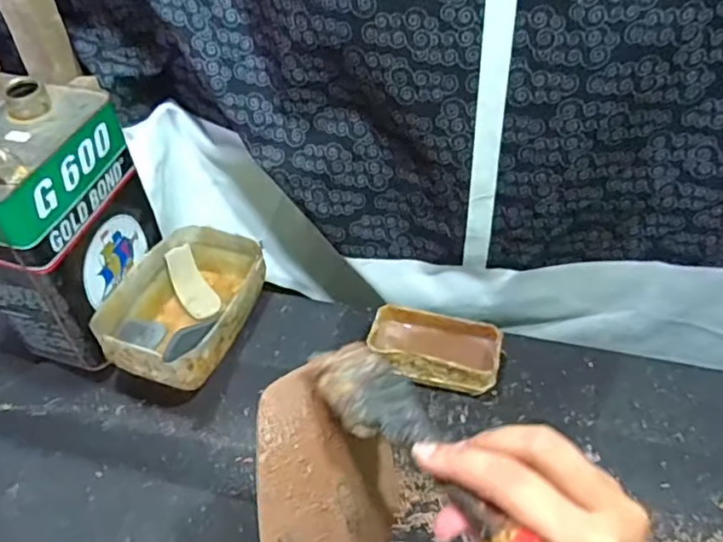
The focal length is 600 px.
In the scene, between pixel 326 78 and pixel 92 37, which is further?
pixel 92 37

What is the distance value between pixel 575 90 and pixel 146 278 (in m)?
0.496

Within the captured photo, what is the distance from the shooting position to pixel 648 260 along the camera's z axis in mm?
779

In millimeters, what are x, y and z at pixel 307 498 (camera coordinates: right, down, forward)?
(-28, 119, 311)

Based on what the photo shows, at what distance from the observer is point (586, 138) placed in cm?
64.9

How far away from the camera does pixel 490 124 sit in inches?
25.49

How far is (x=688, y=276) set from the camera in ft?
2.571

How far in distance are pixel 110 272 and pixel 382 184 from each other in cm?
33.7

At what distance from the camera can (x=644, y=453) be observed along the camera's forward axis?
54.8 cm

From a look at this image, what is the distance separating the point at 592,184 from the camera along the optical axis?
0.694m

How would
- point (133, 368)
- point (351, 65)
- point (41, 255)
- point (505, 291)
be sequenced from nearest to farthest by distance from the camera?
point (41, 255), point (133, 368), point (351, 65), point (505, 291)

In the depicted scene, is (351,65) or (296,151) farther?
(296,151)

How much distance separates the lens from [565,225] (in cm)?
72.9

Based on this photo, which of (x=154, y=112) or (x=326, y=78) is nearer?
(x=326, y=78)

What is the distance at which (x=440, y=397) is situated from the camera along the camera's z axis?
0.589 metres

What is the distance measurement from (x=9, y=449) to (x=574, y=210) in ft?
2.168

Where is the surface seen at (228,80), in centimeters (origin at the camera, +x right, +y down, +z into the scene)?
(-16.0, -22.9, 71.2)

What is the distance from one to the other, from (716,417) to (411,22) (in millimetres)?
476

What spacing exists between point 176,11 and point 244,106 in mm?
127

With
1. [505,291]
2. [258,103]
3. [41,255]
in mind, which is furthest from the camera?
[505,291]

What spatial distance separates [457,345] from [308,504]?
0.336 m

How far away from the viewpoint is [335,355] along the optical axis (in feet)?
1.094

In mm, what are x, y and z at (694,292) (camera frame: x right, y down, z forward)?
(438, 29, 799)
